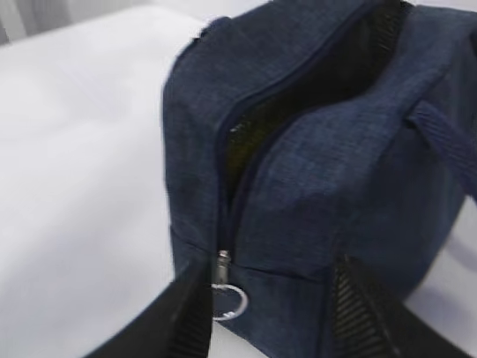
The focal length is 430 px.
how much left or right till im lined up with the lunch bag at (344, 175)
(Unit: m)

Probably 0.03 m to the right.

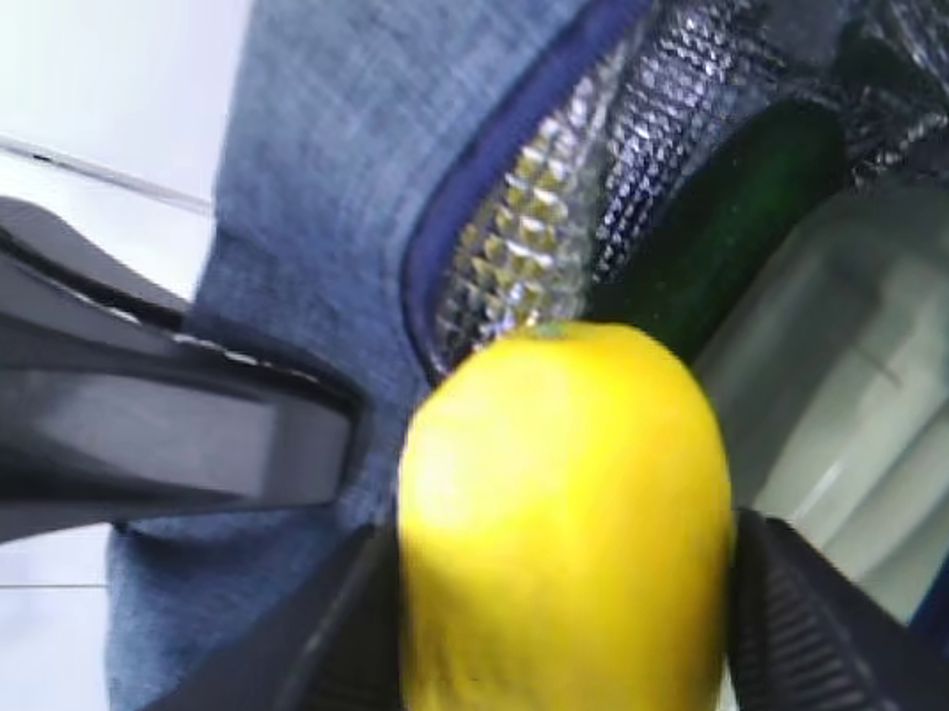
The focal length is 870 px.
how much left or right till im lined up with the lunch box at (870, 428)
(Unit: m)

Probably 0.06 m to the right.

